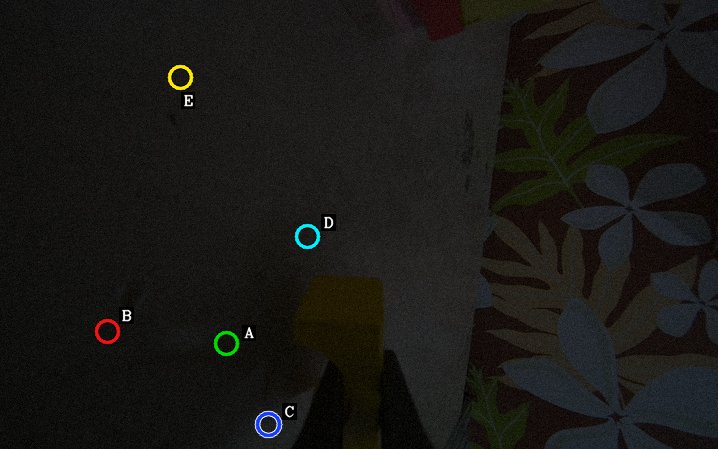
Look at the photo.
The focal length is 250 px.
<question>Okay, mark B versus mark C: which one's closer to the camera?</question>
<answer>mark B</answer>
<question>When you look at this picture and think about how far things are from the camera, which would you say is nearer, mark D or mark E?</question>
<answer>mark E</answer>
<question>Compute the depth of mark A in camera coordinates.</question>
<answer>8.5 centimetres</answer>
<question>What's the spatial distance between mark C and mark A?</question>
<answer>4.3 centimetres</answer>
